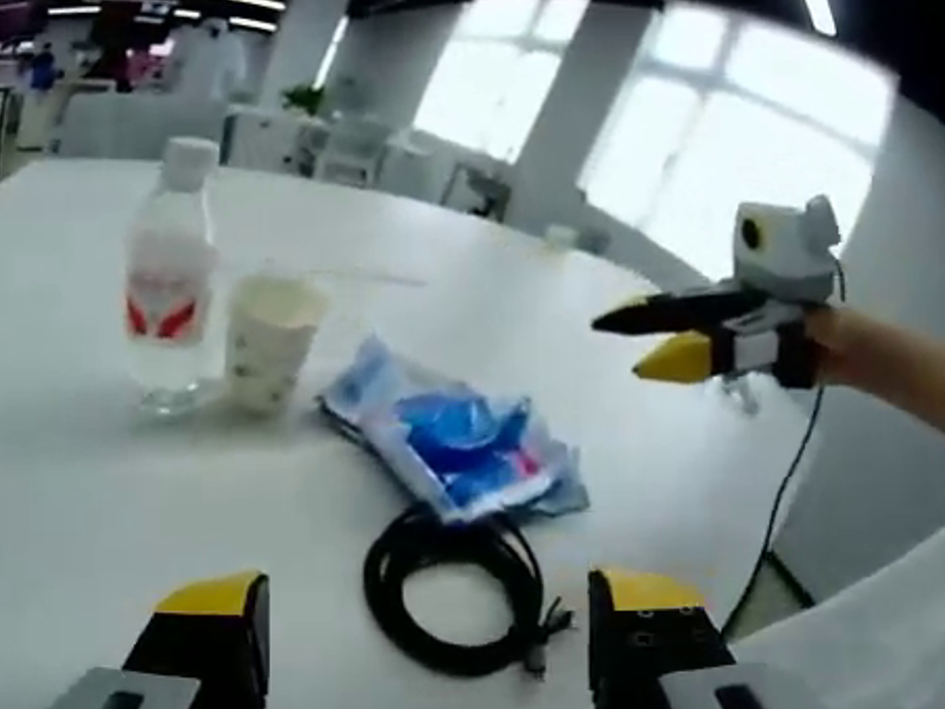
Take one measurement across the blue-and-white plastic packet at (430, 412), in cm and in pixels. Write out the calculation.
Actual span ≈ 20.6 cm
Endpoints: (357, 349), (547, 514)
Span in pixels = √((547 - 357)² + (514 - 349)²) = 252 px
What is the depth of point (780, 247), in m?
0.20
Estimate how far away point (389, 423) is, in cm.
28.3
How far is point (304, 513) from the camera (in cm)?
25.5
